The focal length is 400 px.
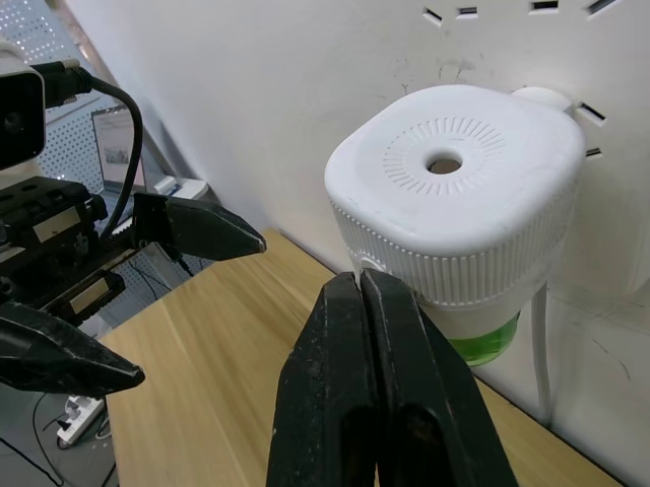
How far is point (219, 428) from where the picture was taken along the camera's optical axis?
378 millimetres

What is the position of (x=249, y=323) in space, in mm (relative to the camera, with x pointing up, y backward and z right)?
(-96, -479, -90)

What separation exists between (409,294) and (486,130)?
0.05m

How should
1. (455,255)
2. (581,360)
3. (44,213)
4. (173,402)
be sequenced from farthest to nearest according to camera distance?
(173,402), (581,360), (44,213), (455,255)

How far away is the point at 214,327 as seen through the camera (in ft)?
1.61

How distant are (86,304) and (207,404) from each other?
0.27 meters

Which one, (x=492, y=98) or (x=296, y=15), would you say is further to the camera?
(x=296, y=15)

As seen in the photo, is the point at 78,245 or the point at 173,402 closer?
the point at 78,245

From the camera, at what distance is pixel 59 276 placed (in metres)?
0.17

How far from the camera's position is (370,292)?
0.08 meters

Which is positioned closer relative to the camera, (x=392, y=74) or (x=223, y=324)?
(x=392, y=74)

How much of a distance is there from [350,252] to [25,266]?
14.0 cm

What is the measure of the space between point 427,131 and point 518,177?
0.03m

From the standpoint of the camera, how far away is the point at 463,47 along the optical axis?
14.1cm

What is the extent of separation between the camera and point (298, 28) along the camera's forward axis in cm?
24.4

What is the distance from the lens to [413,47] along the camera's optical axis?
0.17m

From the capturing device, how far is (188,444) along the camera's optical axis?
37.8 cm

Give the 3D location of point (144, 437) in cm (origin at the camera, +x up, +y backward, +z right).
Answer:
(-20.0, -40.7, -18.5)

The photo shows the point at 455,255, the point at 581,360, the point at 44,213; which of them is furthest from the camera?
the point at 581,360

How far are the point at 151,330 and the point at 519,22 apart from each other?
544 millimetres

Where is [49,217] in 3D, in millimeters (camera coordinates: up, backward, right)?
(11, -162, -113)

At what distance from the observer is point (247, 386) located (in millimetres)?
406

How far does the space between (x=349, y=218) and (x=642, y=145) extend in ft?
0.29
